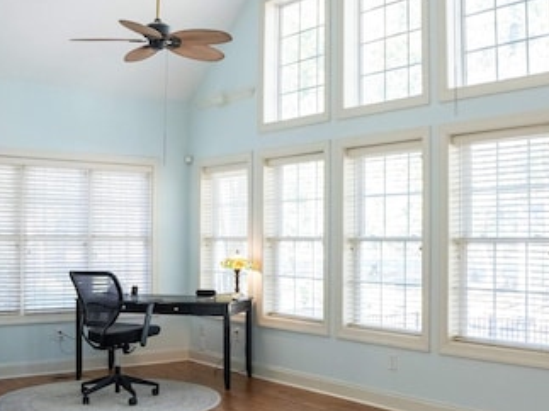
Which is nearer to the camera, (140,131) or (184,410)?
(184,410)

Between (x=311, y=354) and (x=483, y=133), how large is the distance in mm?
2488

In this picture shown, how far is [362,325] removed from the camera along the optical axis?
586 centimetres

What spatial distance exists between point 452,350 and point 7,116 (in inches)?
183

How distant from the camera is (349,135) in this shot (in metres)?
5.98

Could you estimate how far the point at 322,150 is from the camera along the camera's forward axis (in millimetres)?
6214

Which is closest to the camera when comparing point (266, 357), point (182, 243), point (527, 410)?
point (527, 410)

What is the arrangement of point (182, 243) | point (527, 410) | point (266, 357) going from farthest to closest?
point (182, 243), point (266, 357), point (527, 410)

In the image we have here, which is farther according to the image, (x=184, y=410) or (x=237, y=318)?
(x=237, y=318)

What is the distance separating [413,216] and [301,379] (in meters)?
1.86

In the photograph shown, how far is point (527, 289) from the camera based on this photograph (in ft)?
15.3

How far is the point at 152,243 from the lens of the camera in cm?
781

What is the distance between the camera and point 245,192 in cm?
726

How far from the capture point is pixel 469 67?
514cm

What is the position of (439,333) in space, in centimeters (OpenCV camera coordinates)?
(119, 92, 512)

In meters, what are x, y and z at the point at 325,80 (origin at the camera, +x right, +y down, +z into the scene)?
(0.44, -1.08, 6.24)

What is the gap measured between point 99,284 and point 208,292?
1.24 meters

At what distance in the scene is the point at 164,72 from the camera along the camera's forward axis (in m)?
7.60

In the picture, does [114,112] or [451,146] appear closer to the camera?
[451,146]

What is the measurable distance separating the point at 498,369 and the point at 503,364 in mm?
60

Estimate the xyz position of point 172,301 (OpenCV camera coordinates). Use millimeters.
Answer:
(-878, 836, 6370)

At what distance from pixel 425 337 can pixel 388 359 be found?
17.6 inches

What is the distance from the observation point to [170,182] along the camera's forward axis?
7.94m
